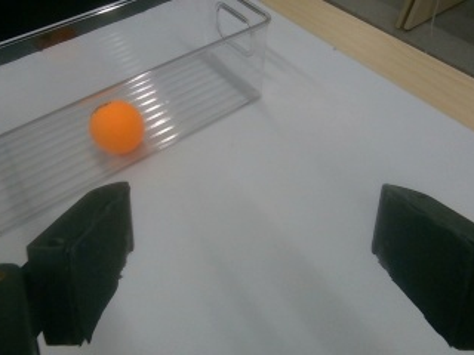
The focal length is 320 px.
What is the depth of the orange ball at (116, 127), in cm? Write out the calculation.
Real size ≈ 3.8 cm
Edge pixels: (93, 140), (139, 116)
Size in the image = √((139 - 93)² + (140 - 116)²) = 52 px
Distance from the camera = focal length · real size / size in the image = 320 · 3.8 / 52 = 23.4 cm
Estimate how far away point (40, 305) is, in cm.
6.3
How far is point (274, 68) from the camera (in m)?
0.314
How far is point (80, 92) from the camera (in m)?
0.291
